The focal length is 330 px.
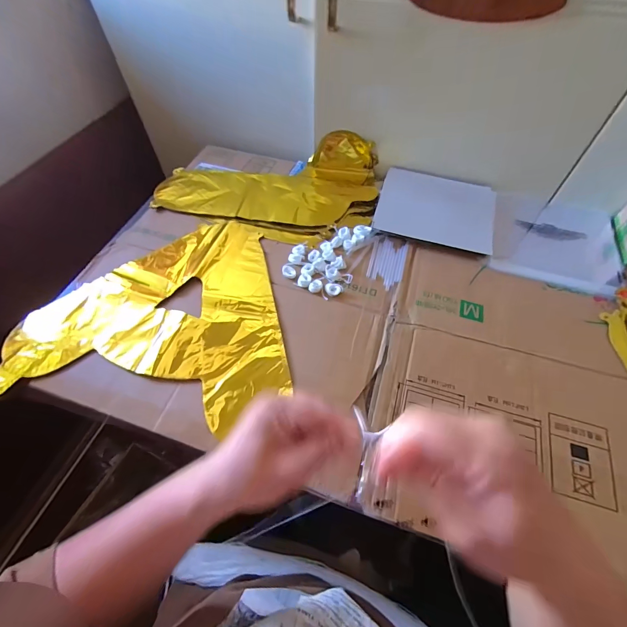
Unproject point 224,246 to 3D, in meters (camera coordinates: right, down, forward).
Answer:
(-0.147, -0.111, 0.554)

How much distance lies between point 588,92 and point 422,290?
1.334ft

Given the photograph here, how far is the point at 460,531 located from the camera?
16.4cm

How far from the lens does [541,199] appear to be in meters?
0.646

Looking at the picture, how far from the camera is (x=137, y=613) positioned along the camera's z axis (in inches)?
9.79

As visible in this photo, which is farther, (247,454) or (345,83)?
(345,83)

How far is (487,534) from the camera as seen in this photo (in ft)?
0.521

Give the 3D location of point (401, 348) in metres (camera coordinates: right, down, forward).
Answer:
(0.120, 0.047, 0.457)

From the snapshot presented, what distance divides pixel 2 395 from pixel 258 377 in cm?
32.6

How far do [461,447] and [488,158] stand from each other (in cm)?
67.7

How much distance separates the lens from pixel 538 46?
1.773ft

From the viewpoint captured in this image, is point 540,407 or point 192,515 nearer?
point 192,515

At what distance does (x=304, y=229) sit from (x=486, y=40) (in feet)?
1.461

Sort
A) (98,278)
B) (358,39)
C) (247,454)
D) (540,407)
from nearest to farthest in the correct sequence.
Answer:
1. (247,454)
2. (540,407)
3. (98,278)
4. (358,39)

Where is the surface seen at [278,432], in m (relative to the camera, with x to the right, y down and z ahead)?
(-0.024, 0.083, 0.232)

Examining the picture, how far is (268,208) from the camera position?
0.614 metres

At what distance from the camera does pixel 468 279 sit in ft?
1.729

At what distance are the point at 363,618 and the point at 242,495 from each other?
22.3 cm

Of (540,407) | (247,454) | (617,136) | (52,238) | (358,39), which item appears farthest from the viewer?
(52,238)

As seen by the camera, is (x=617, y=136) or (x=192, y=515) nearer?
(x=192, y=515)

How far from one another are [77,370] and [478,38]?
0.818 meters

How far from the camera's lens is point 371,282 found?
0.522 meters

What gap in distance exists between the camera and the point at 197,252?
0.541 meters
